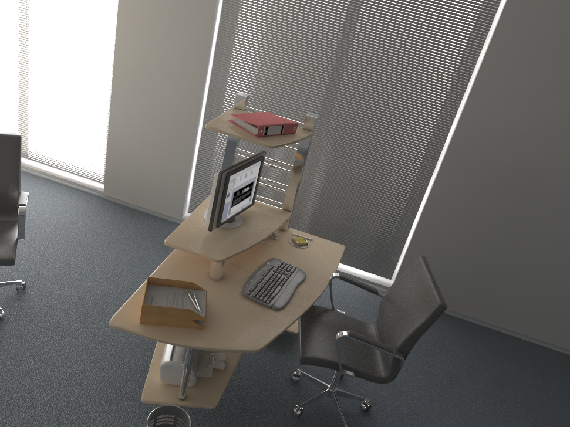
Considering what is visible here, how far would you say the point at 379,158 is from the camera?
4.20 m

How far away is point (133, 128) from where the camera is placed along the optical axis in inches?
179

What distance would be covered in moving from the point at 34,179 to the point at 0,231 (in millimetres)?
1852

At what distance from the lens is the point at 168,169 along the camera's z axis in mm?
4631

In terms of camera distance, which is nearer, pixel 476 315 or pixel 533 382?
pixel 533 382

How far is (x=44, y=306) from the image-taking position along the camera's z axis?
137 inches

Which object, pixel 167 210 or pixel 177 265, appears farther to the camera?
pixel 167 210

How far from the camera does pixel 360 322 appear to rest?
3.28 m

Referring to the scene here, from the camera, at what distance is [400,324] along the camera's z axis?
2.88 metres

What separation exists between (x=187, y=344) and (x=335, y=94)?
2.41m

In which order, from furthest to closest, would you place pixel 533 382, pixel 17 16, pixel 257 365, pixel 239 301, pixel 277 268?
pixel 17 16
pixel 533 382
pixel 257 365
pixel 277 268
pixel 239 301

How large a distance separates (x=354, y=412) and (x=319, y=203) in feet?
5.93

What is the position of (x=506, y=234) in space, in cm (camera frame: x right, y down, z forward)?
(176, 17, 413)

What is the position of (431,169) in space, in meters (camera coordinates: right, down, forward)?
(1.16, -0.35, 4.14)

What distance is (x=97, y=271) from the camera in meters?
3.92

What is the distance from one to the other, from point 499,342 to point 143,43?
12.5ft

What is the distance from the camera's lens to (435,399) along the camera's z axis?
11.7 ft

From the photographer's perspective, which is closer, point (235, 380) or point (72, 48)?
point (235, 380)

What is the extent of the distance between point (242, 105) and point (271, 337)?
151 cm

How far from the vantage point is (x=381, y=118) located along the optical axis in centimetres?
407

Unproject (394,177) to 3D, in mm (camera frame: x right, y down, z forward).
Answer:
(893, -294, 4237)

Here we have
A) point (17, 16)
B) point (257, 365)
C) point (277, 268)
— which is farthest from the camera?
point (17, 16)

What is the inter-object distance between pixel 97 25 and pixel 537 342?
4546mm
